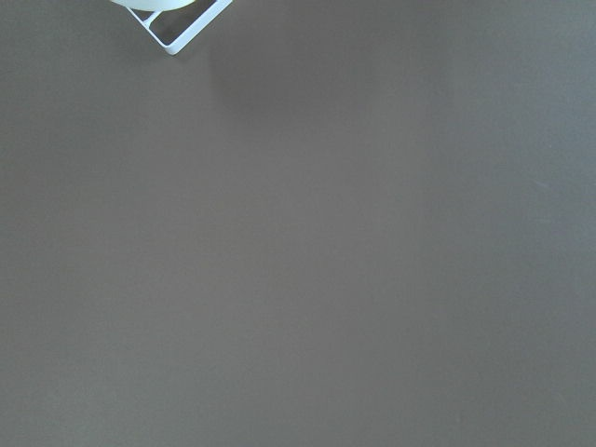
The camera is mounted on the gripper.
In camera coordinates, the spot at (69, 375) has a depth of thirty-three centimetres.
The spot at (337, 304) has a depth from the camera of thirty-two centimetres.
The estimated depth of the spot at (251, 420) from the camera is thirty-three centimetres.
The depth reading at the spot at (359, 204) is thirty-two centimetres.
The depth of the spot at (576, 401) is thirty-two centimetres.
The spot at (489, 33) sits thirty-two centimetres from the camera.
